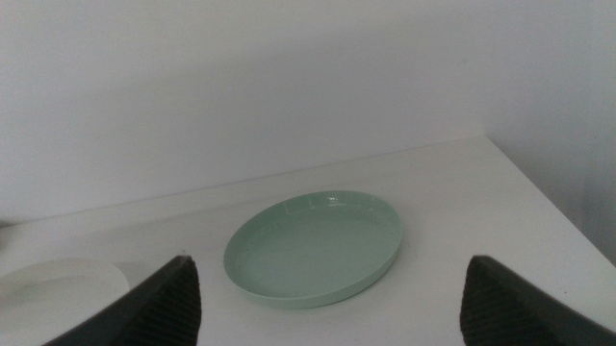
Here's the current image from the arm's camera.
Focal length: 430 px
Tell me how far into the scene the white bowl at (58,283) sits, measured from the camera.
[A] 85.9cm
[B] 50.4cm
B
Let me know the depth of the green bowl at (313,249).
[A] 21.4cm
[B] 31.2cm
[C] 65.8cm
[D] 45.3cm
D
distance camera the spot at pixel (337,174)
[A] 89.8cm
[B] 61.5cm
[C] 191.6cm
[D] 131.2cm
B
